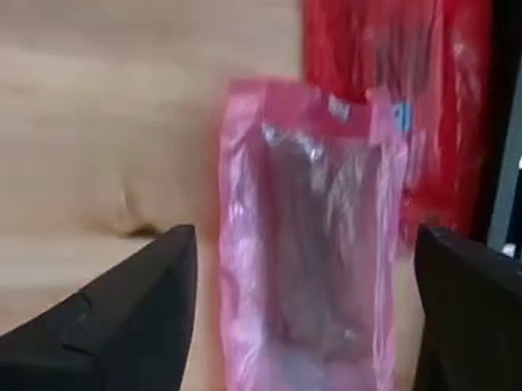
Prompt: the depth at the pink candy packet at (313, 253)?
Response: 0.144 m

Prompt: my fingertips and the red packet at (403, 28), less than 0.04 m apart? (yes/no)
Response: No

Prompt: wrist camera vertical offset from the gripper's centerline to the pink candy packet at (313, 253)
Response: Down 0.020 m

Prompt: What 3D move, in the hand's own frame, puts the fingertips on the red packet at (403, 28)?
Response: Right 0.027 m; up 0.038 m; forward 0.049 m

